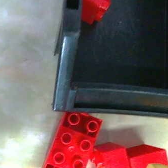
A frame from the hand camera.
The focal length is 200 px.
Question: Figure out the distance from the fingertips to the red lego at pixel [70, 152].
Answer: The distance separating the red lego at pixel [70, 152] from the fingertips is 6.1 centimetres.

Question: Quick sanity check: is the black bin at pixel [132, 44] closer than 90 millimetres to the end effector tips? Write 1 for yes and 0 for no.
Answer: 0

